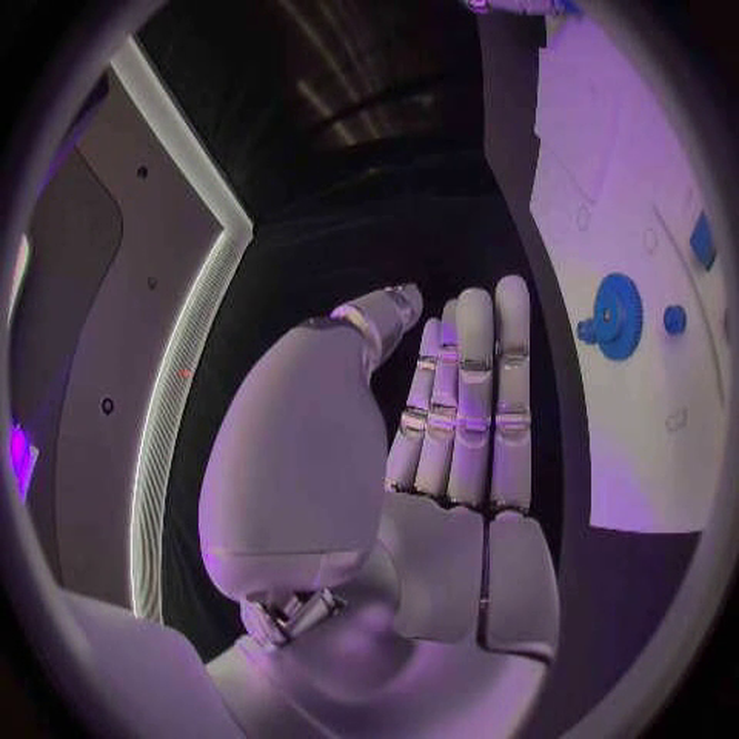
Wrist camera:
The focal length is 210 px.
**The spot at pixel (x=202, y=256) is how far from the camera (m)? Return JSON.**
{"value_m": 1.19}

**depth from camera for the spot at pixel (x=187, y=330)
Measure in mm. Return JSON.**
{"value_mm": 1130}

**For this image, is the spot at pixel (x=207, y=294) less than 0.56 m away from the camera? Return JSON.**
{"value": false}

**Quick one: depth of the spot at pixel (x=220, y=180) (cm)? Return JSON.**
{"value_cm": 118}

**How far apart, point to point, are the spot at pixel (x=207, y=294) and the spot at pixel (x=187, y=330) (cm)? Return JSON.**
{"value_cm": 26}

